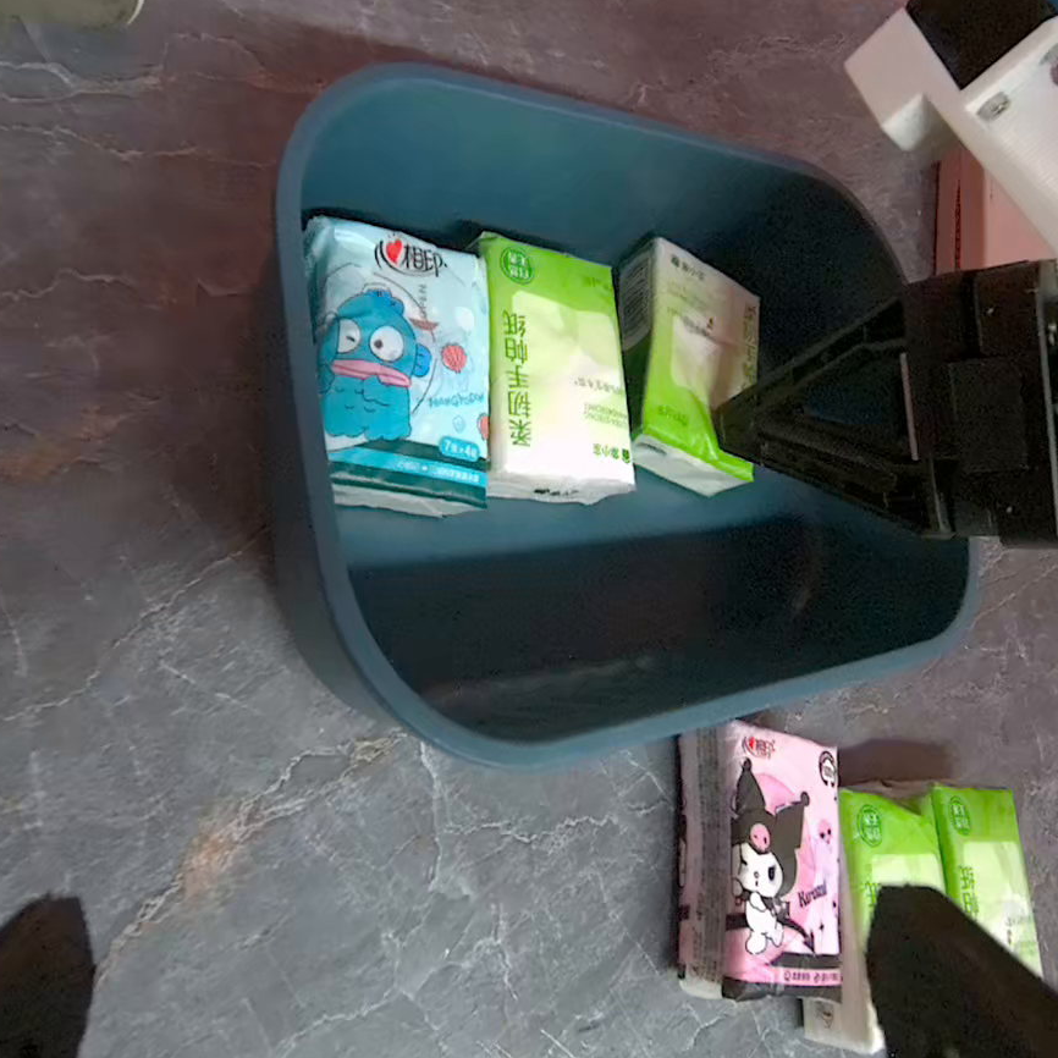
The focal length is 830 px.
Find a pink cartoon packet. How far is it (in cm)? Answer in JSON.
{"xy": [755, 781], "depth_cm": 25.7}
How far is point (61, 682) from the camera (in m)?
0.192
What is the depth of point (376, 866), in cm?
21.9
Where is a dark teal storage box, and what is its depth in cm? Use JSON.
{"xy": [544, 633], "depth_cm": 26.0}
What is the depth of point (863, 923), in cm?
26.6
